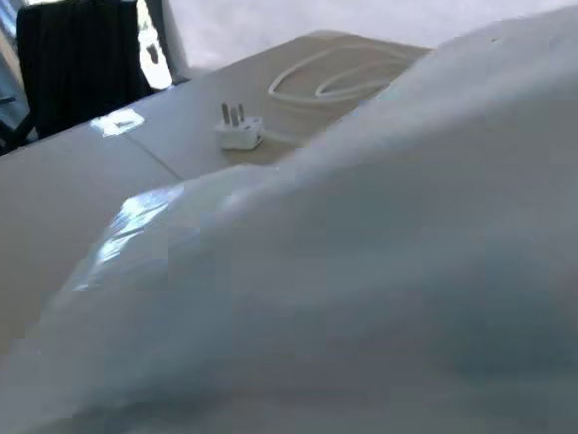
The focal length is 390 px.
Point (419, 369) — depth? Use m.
approximately 0.136 m
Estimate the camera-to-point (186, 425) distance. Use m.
approximately 0.130 m
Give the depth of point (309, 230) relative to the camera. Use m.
approximately 0.178 m
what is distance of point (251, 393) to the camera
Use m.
approximately 0.128 m
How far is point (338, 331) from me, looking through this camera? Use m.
approximately 0.134 m
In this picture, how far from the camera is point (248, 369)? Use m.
approximately 0.129 m
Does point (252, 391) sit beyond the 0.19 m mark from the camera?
nope
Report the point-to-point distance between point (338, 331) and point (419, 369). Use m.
approximately 0.032 m
